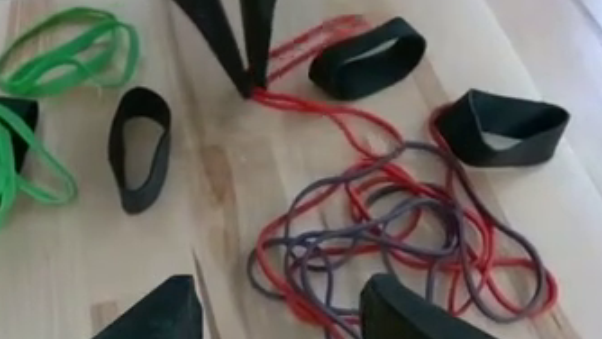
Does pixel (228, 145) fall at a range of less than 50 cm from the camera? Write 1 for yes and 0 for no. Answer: 1
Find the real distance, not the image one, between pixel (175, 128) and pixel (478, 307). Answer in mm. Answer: ~148 mm.
